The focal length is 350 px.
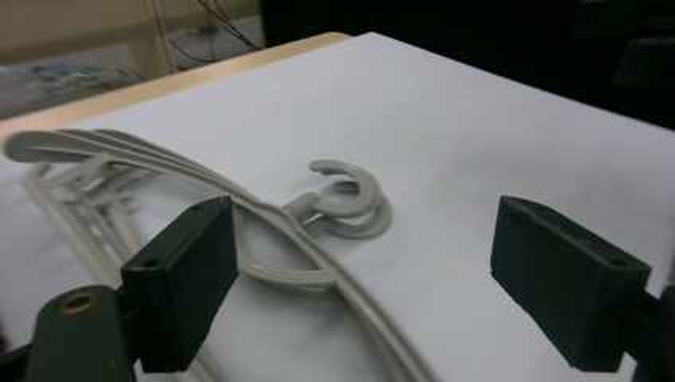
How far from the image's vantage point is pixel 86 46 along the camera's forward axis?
4.345 ft

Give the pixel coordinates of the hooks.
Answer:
(351, 198)

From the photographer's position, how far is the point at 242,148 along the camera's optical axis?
0.35 m

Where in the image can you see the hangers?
(198,183)

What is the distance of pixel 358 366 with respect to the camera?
20.0 cm

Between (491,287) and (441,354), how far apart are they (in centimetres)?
6.7

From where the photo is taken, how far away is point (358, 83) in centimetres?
48.0

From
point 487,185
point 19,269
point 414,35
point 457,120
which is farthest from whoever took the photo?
point 414,35

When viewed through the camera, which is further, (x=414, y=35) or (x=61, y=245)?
(x=414, y=35)

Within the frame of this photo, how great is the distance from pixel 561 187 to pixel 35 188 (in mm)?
475

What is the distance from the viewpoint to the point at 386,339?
0.20m

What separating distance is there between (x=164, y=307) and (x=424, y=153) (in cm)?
32.9

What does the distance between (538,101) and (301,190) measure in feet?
1.19

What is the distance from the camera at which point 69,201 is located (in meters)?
0.28

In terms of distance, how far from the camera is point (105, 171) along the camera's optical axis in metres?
0.30

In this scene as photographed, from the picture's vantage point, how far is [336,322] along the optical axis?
219mm

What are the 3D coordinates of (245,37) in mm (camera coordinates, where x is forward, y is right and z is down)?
(1749, -466, -783)

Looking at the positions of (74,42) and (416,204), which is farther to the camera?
(74,42)

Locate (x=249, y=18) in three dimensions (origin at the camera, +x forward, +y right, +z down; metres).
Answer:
(1.702, -0.438, -0.857)
